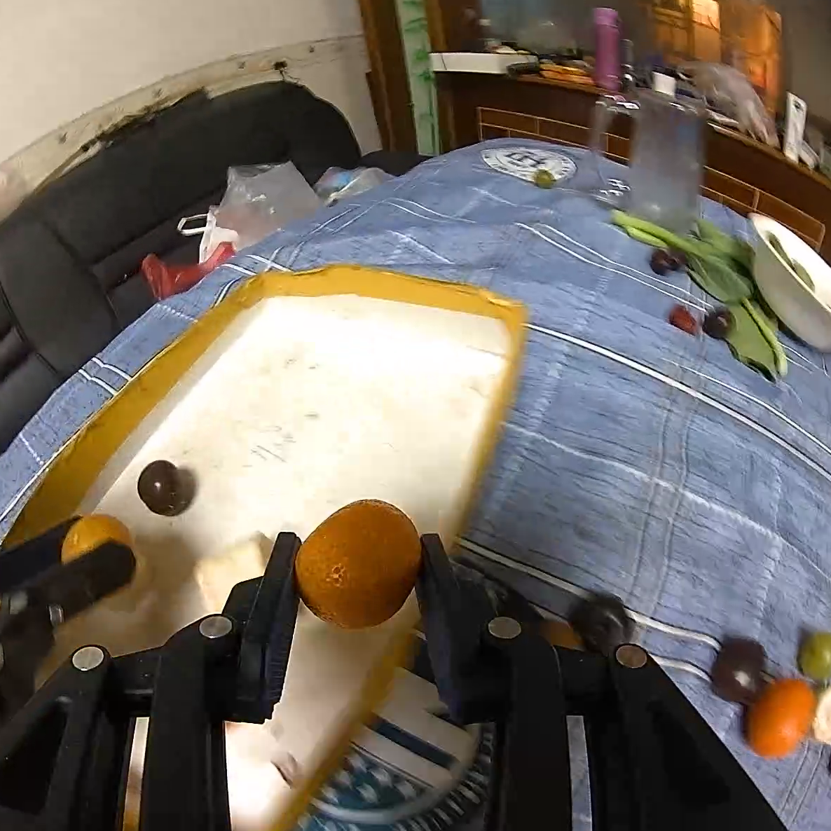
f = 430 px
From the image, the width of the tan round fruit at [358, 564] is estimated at 1.1 in.
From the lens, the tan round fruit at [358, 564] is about 3.9 in away.
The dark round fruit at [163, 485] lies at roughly 7.7 in from the camera.
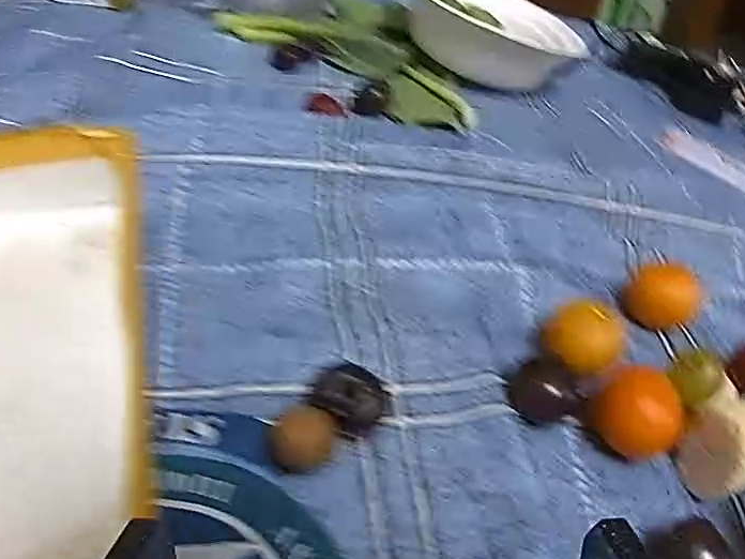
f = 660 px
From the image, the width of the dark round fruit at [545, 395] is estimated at 1.0 in.
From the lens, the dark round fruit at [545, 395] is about 9.0 in away.
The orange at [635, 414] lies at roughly 8.7 in from the camera.
